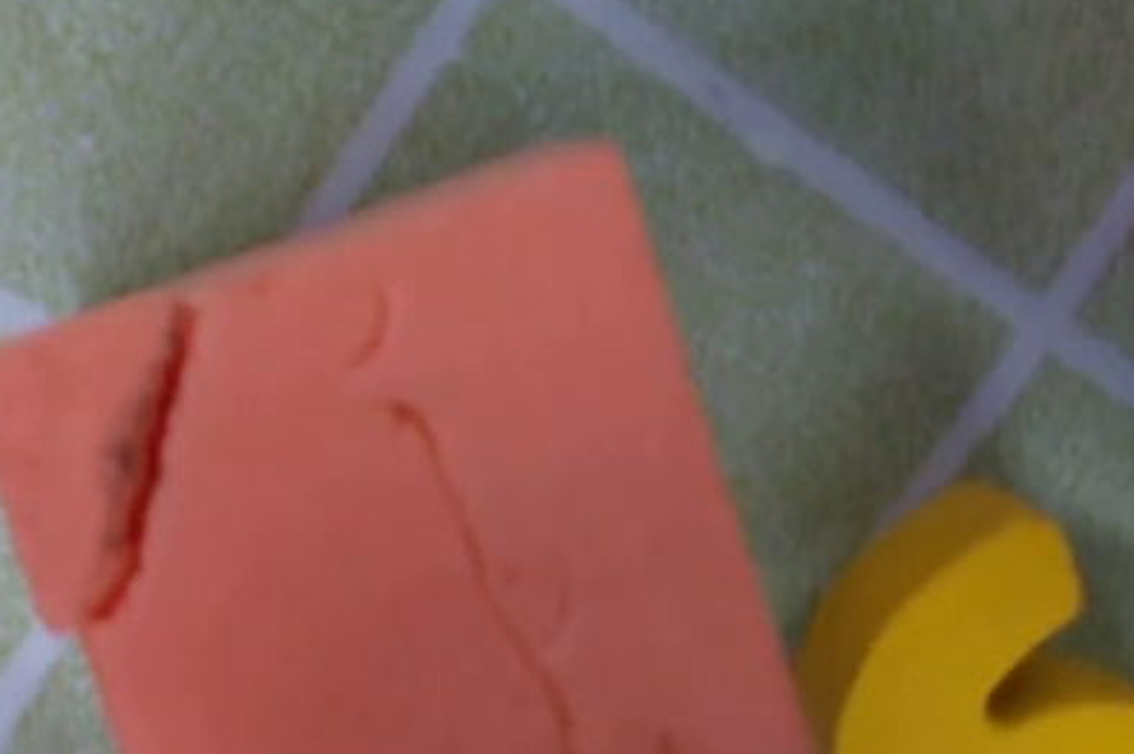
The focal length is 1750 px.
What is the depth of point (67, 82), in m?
0.13
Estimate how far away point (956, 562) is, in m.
0.12
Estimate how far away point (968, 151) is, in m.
0.13
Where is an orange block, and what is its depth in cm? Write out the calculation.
Pixel: (366, 496)
Endpoints: (95, 669), (711, 452)
Apparent size = sqrt((711 - 95)**2 + (669 - 452)**2) = 653 px
Actual size ~ 3.4 cm
Depth = focal length * actual size / apparent size = 1750 * 3.4 / 653 = 9.1 cm
